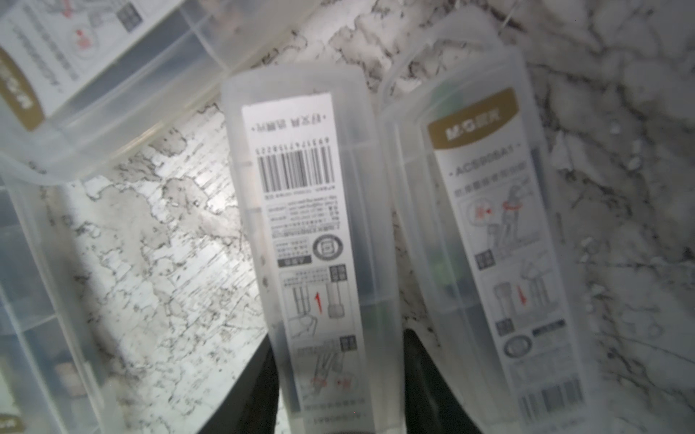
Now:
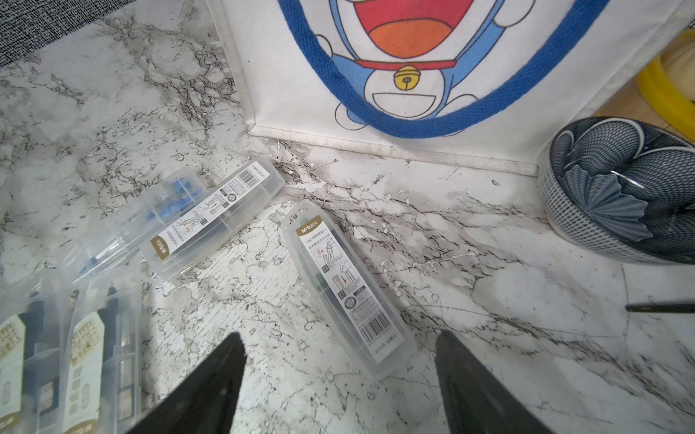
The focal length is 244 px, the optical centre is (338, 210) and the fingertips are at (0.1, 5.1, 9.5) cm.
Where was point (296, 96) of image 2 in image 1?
out of view
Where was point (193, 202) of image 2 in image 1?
out of view
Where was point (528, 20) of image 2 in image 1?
out of view
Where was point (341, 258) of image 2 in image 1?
[534, 243]
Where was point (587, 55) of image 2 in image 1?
out of view
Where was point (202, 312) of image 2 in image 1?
[182, 251]
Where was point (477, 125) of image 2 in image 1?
out of view
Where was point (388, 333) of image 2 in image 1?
[571, 414]
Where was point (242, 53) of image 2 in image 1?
out of view
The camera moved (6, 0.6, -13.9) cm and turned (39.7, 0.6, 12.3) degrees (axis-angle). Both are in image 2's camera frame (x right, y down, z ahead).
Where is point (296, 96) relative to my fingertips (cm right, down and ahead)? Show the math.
In image 1: out of view, so can't triangulate
Depth by eye ≈ 23.3 cm
Right of the camera ≈ -4.0 cm
Down from the camera ≈ -10.2 cm
From the fingertips = (right, down, depth) - fingertips = (-4.0, -10.2, 23.3) - (0.1, 5.1, 9.5) = (-4.1, -15.3, 13.8) cm
Between the fingers? no
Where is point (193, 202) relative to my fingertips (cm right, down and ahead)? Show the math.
In image 1: out of view, so can't triangulate
Depth by eye ≈ 22.5 cm
Right of the camera = (x - centre x) * depth / focal length = (193 - 338) * 22.5 / 244 = -13.4 cm
Down from the camera = (y - centre y) * depth / focal length = (202 - 210) * 22.5 / 244 = -0.7 cm
From the fingertips = (right, down, depth) - fingertips = (-13.4, -0.7, 22.5) - (0.1, 5.1, 9.5) = (-13.5, -5.8, 13.0) cm
Between the fingers? no
